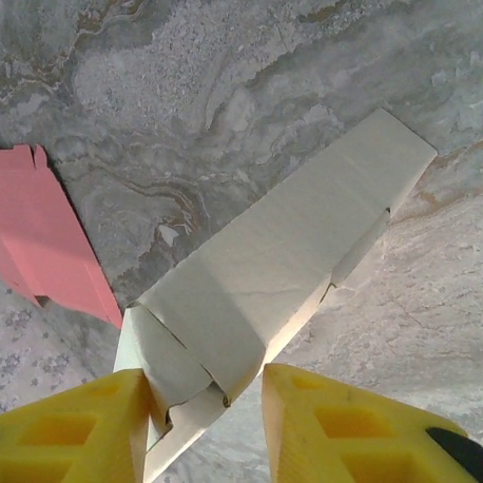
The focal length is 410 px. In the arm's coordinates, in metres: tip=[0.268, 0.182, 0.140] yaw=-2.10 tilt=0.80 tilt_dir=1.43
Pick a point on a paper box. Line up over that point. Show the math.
Paper box: pixel (203, 332)
Going straight down, the gripper lands at: (207, 386)
Gap right in the picture ≈ -0.007 m
Gap up in the picture ≈ 0.008 m
Picture right, in the arm's axes = (cos(yaw), sin(yaw)) = (cos(-2.10), sin(-2.10)) = (-0.505, -0.863)
Picture up, in the arm's axes = (-sin(yaw), cos(yaw)) = (0.863, -0.505)
Move = gap right × picture right + gap up × picture up = -0.007 × (-0.505, -0.863) + 0.008 × (0.863, -0.505) = (0.010, 0.002) m
Goal = tip + move = (0.268, 0.182) + (0.010, 0.002) = (0.278, 0.184) m
Length of the move = √(0.010² + 0.002²) = 0.010 m
Lined up before moving (within 0.02 m)? 0.010 < 0.02, so yes
